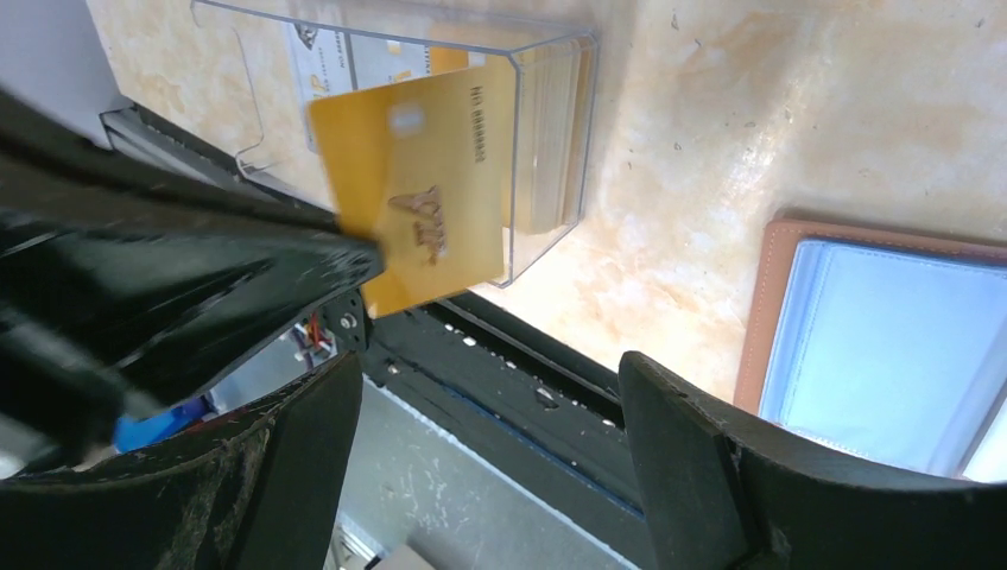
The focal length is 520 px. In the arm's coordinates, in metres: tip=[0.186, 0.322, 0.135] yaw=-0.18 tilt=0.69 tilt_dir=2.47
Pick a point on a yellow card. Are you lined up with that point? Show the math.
Yellow card: at (413, 137)
Spot straight below the gripper: (651, 219)
Gap right in the picture ≈ -0.043 m
Gap up in the picture ≈ 0.052 m
Picture right, in the arm's axes = (cos(yaw), sin(yaw)) = (cos(-0.18), sin(-0.18)) = (0.984, -0.179)
Picture up, in the arm's axes = (-sin(yaw), cos(yaw)) = (0.179, 0.984)
Move = gap right * picture right + gap up * picture up = -0.043 * (0.984, -0.179) + 0.052 * (0.179, 0.984) = (-0.033, 0.059) m
New position = tip + move = (0.186, 0.322) + (-0.033, 0.059) = (0.153, 0.381) m
Length of the move = sqrt((-0.033)^2 + 0.059^2) = 0.068 m
Lined up (within 0.02 m)? 0.068 >= 0.02, so no
